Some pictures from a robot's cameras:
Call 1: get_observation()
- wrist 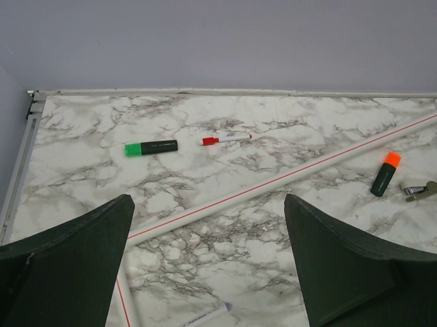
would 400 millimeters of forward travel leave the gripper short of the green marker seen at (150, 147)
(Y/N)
N
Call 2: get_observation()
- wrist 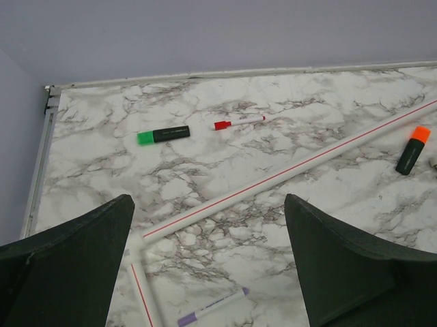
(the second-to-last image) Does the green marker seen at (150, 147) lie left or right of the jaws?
left
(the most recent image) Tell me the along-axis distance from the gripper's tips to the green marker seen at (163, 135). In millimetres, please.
roughly 311 millimeters
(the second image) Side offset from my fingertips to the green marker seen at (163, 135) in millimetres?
106 millimeters left
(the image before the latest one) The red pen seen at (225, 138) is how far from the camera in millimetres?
roughly 567 millimeters
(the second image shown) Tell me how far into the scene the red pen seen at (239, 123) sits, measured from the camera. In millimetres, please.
roughly 550 millimeters
